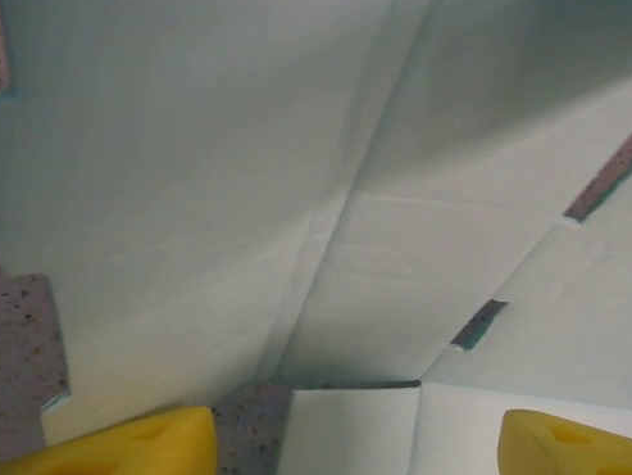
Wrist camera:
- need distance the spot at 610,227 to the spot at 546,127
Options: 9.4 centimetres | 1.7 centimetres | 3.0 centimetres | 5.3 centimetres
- 3.0 centimetres
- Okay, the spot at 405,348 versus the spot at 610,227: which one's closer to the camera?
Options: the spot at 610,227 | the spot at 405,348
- the spot at 610,227
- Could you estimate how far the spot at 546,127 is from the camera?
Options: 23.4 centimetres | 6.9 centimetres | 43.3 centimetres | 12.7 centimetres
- 6.9 centimetres
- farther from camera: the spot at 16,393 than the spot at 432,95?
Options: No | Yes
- Yes
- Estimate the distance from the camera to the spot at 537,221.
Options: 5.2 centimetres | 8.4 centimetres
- 8.4 centimetres
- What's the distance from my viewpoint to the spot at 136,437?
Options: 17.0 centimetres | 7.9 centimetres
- 7.9 centimetres
